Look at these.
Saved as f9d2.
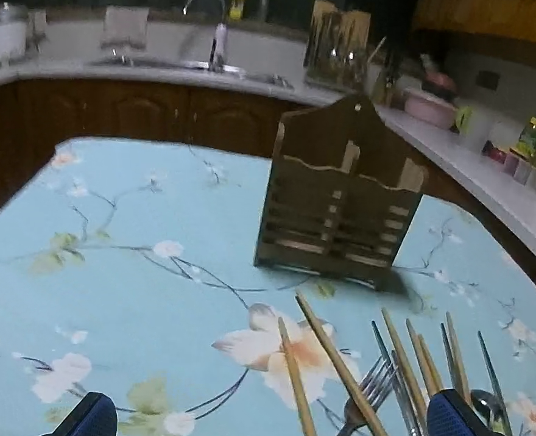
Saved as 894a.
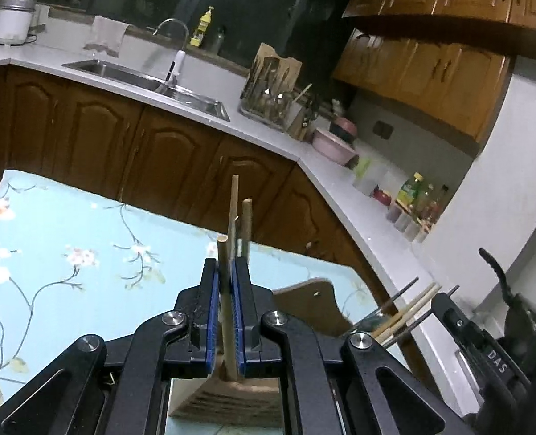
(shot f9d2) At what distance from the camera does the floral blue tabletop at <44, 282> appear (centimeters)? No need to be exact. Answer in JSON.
{"answer_cm": 29}
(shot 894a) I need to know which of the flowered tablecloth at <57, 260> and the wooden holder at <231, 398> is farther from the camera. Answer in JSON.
{"answer": "flowered tablecloth"}
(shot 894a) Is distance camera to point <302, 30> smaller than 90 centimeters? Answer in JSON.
{"answer": false}
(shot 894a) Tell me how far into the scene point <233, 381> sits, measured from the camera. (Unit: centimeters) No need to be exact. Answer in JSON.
{"answer_cm": 18}
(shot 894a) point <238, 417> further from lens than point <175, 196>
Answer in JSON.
{"answer": false}
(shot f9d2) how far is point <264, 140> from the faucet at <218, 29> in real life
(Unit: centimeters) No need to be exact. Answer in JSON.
{"answer_cm": 63}
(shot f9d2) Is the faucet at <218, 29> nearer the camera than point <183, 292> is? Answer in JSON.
{"answer": false}
